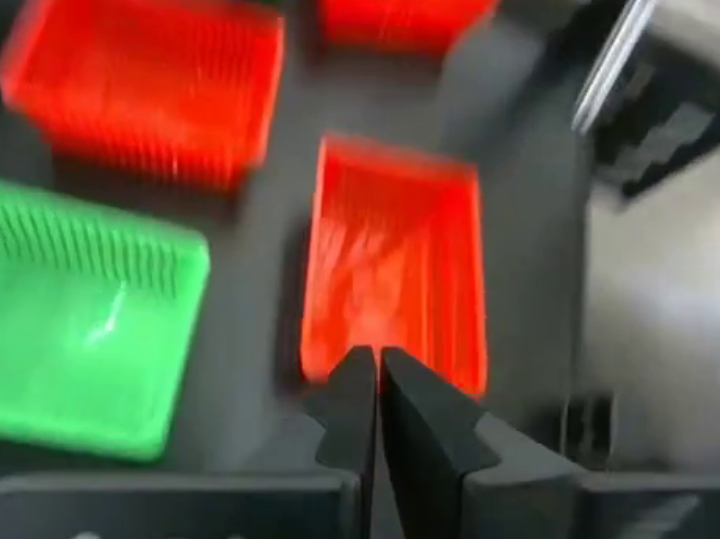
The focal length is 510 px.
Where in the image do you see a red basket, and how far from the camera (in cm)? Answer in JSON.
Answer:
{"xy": [399, 282], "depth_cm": 37.5}

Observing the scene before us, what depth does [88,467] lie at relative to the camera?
27.9 centimetres

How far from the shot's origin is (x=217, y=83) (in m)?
0.386

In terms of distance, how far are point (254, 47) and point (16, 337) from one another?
261mm

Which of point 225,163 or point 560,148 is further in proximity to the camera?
point 560,148

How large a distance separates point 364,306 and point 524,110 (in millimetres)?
255

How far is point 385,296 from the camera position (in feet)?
1.208

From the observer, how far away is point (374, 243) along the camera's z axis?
380 millimetres

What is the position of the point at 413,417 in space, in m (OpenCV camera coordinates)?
(0.008, 0.022, 0.077)

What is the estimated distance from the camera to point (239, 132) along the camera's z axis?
0.377m

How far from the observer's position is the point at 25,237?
0.949ft

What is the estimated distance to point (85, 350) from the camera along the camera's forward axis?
295 millimetres

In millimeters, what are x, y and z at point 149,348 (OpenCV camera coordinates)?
(-131, 49, 307)

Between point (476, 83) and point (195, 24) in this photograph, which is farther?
point (476, 83)

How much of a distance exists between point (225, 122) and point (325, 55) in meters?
0.110

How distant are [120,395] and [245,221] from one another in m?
0.139

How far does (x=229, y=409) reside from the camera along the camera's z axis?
0.311m

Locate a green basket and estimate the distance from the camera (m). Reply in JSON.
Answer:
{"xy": [13, 312], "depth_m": 0.288}
